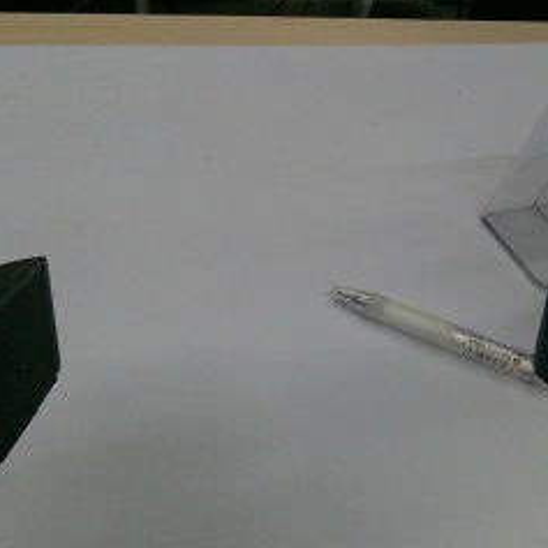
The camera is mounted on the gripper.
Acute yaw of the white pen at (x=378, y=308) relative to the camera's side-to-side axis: 21 degrees
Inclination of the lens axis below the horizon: 48 degrees
